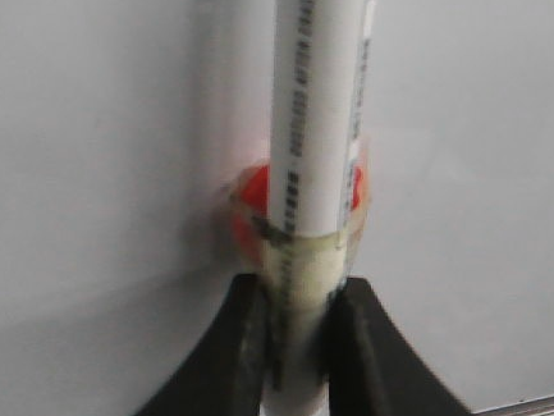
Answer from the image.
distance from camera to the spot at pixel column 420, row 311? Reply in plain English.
17.6cm.
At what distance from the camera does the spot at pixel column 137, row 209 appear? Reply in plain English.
Close to 12.5cm.
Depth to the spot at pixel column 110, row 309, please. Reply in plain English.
13.6cm, roughly.
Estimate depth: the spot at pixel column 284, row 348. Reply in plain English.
Its depth is about 11.3cm.
